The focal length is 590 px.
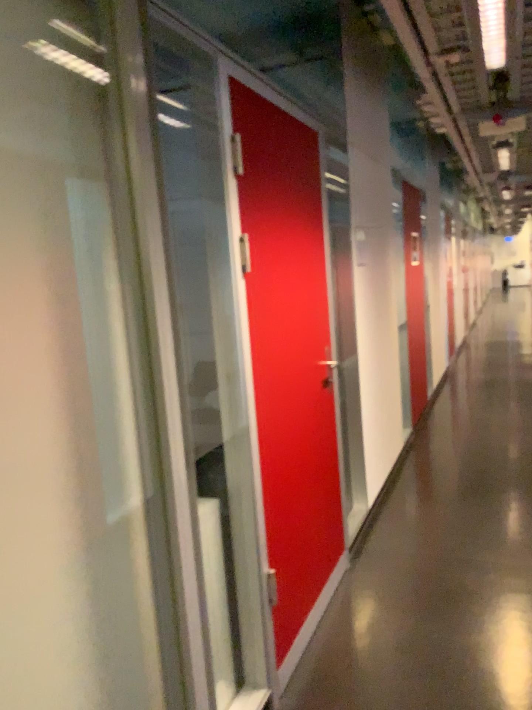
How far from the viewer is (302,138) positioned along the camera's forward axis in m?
2.44

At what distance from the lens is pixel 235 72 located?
6.18 feet

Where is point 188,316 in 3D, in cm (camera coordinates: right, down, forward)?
(-25, -10, 190)

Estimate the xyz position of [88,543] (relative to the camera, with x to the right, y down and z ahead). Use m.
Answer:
(-0.35, 0.39, 1.17)

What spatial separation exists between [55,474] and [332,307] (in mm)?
2173

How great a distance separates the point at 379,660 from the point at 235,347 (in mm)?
1347

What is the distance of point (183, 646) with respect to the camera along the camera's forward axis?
1.31 m

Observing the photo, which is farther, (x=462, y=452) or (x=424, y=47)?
(x=462, y=452)

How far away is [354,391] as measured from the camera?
10.7 feet

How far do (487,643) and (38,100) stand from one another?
2.36m

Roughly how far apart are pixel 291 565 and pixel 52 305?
5.06ft

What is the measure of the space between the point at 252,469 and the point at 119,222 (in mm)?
1005

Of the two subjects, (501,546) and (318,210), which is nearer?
(318,210)

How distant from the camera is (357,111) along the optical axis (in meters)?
3.39

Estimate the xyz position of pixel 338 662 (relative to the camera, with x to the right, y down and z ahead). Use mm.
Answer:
(279, 1202, 2232)

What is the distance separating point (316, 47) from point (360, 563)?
3184mm

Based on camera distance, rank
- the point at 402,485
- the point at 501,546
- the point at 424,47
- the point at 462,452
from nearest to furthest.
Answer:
the point at 424,47 < the point at 501,546 < the point at 402,485 < the point at 462,452

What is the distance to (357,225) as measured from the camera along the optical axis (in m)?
3.29

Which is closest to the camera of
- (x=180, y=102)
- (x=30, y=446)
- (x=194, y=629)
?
(x=30, y=446)

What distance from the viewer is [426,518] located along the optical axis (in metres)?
3.38

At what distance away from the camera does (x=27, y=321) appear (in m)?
1.03

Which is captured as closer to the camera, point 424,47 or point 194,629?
point 194,629

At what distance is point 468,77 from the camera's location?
2670 mm
